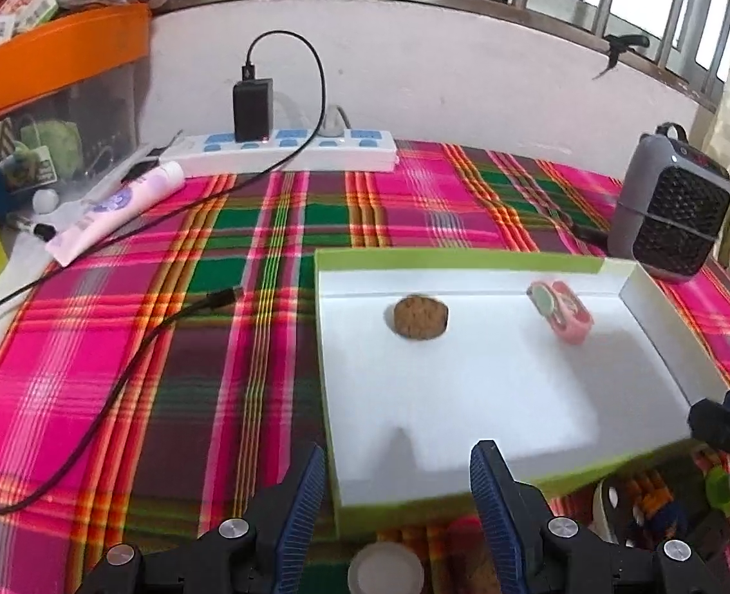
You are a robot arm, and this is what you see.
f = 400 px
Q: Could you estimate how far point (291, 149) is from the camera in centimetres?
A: Around 38.1 centimeters
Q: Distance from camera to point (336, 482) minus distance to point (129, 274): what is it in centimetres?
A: Around -13.0 centimeters
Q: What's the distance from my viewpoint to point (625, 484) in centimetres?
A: Around 15.1 centimeters
